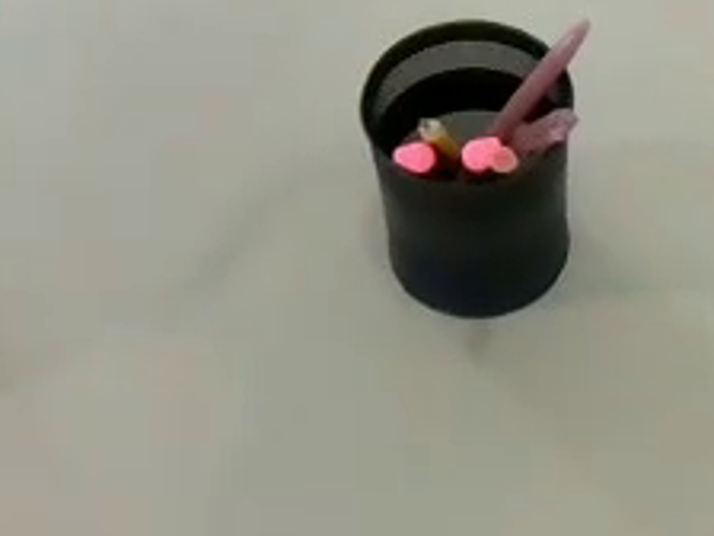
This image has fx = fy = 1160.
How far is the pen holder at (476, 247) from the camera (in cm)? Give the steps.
Physical span: about 12.6 cm
Opposite edges: (442, 27), (500, 315)
Span in the image = sqrt((500 - 442)^2 + (315 - 27)^2) = 294 px
Depth = focal length * physical span / span in the image = 1160 * 12.6 / 294 = 49.7 cm
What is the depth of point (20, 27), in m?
0.624
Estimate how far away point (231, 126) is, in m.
0.569
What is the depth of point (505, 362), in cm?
49.6
